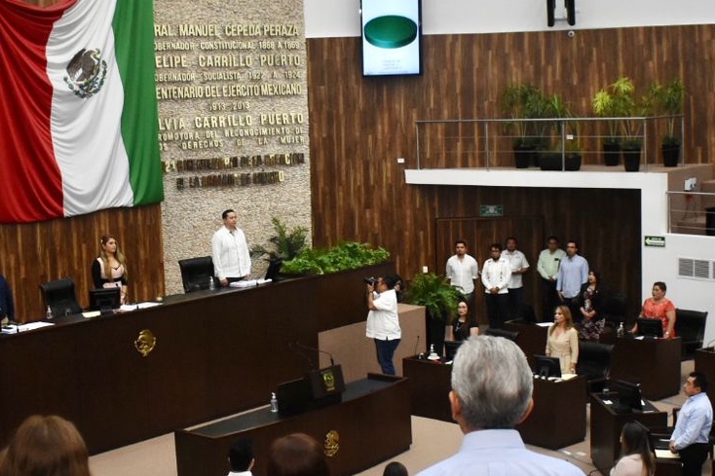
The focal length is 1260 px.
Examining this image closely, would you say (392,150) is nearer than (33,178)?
No

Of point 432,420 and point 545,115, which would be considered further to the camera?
point 545,115

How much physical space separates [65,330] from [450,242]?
837 centimetres

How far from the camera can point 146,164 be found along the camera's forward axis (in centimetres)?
1550

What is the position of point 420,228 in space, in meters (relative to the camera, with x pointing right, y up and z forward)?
(0.96, 0.15, 19.18)

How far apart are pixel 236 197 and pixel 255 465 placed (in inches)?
263

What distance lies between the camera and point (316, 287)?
14.7m

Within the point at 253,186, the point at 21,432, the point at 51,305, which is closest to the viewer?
the point at 21,432

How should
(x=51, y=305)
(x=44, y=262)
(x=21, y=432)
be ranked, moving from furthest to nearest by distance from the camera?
1. (x=44, y=262)
2. (x=51, y=305)
3. (x=21, y=432)

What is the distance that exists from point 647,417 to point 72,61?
758 centimetres

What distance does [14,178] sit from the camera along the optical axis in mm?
14030

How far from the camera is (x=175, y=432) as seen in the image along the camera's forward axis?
11.2 meters

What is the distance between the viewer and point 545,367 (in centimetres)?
1269

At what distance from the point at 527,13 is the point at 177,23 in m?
5.77

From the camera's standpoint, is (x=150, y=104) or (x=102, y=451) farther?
(x=150, y=104)

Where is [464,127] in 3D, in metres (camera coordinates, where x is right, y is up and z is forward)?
(1.63, 1.69, 19.28)

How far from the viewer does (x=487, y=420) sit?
9.00 feet

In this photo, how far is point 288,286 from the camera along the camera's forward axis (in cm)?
1425

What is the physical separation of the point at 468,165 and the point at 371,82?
194 cm

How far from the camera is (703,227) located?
16.9 m

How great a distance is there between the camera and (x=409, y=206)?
19156 mm

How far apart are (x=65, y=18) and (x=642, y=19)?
8.61 m

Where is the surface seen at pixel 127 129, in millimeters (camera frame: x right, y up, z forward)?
(-2776, 1301, 15210)
